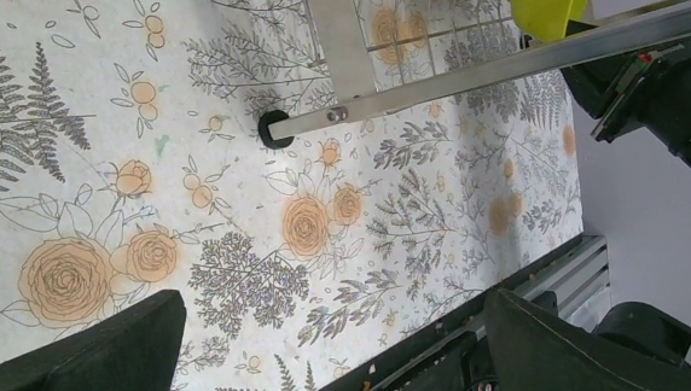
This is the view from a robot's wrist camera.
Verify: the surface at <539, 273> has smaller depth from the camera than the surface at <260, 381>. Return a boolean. false
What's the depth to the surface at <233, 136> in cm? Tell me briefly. It's roughly 30.2 cm from the lens.
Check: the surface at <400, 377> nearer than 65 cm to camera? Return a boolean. true
